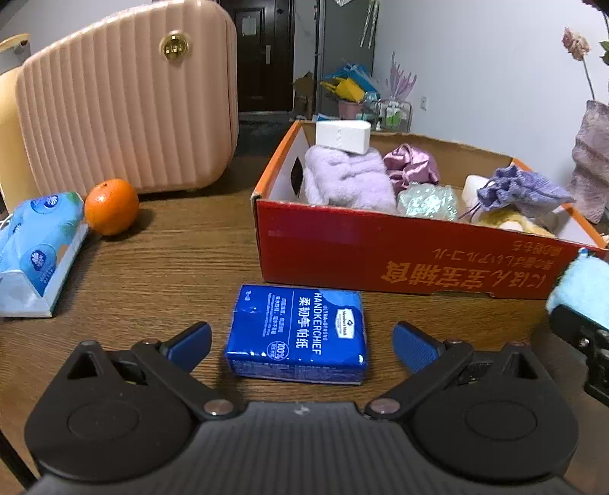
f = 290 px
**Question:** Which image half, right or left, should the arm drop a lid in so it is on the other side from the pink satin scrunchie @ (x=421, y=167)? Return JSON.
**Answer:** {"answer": "left"}

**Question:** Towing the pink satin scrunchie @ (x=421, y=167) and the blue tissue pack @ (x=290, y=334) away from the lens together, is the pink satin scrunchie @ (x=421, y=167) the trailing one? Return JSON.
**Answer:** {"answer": "no"}

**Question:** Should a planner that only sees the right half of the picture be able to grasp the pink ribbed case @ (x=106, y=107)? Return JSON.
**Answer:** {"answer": "no"}

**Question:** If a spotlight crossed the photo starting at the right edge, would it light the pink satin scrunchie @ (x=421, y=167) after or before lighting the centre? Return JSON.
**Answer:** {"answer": "before"}

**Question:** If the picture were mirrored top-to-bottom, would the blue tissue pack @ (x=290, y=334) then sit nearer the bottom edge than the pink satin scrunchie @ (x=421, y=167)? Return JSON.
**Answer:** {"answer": "no"}

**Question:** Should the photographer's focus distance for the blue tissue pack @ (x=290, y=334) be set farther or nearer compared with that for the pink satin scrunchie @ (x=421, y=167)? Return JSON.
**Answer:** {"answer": "nearer"}

